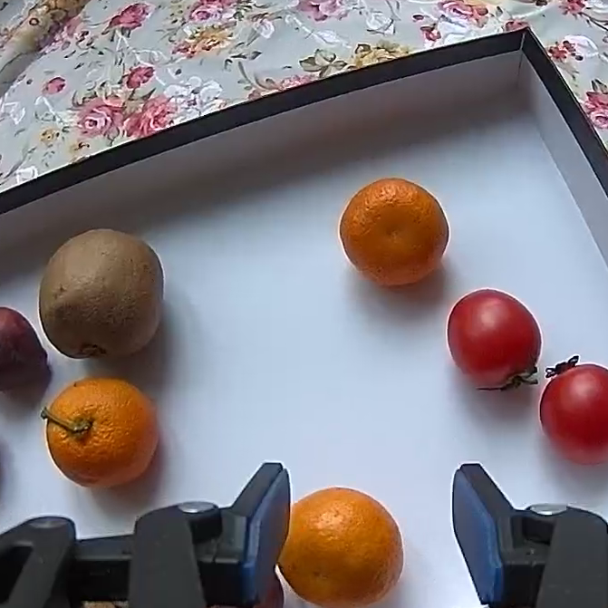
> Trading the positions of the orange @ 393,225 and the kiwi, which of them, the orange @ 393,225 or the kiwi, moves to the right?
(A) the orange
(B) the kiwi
B
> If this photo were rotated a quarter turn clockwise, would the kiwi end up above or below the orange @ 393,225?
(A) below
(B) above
B
